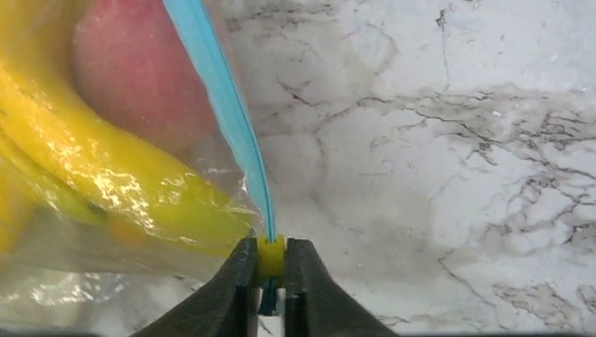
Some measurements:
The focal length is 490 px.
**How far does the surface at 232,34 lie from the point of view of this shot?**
29.8 cm

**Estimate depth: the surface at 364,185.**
27.9 cm

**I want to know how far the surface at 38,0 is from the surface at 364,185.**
18.1 cm

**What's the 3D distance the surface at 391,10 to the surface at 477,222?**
12.5 cm

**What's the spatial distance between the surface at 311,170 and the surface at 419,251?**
7.6 cm

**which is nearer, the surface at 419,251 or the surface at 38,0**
The surface at 38,0

